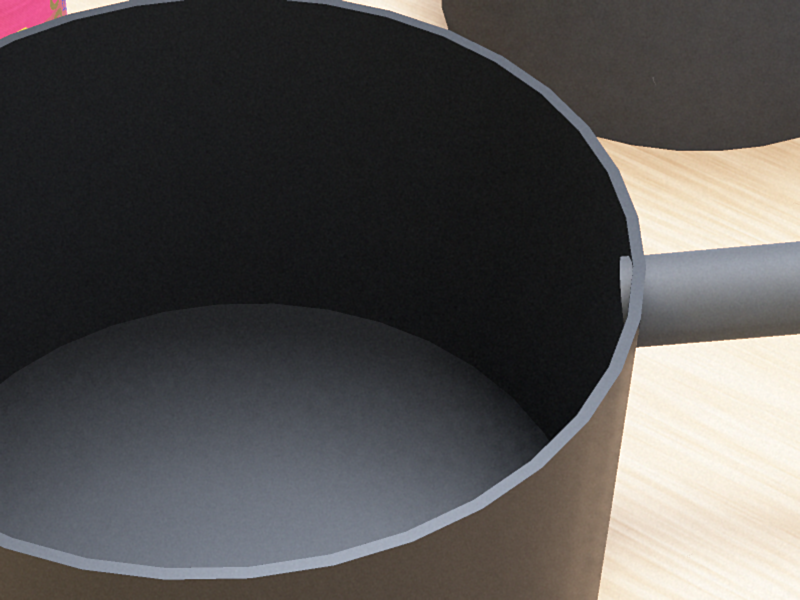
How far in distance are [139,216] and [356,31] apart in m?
0.09

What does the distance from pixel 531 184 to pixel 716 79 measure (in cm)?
14.0

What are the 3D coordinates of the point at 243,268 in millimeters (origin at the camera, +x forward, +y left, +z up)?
(679, 46, 9)

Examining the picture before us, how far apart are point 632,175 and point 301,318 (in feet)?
0.41

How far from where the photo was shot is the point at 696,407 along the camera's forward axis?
66.6 centimetres

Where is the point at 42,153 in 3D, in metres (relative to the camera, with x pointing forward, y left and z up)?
(0.628, 0.097, 0.040)

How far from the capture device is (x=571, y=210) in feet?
1.95

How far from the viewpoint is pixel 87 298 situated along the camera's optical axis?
2.197 ft

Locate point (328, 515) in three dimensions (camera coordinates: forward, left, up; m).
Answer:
(0.630, 0.020, -0.059)

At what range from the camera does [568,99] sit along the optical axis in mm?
746

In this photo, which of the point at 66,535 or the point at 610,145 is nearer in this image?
the point at 66,535

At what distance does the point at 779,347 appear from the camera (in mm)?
684

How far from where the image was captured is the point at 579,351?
2.006ft

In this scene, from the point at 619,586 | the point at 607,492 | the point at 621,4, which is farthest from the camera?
the point at 621,4

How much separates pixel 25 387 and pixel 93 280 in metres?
0.04

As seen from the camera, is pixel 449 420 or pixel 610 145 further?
pixel 610 145

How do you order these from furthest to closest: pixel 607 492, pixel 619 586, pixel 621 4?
pixel 621 4 → pixel 619 586 → pixel 607 492

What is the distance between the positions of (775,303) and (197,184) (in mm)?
192

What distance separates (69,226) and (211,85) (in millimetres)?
58

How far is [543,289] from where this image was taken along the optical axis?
2.042ft

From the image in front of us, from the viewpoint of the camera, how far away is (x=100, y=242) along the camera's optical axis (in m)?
0.66

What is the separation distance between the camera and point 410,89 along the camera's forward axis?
0.62 meters

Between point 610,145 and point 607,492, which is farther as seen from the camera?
point 610,145
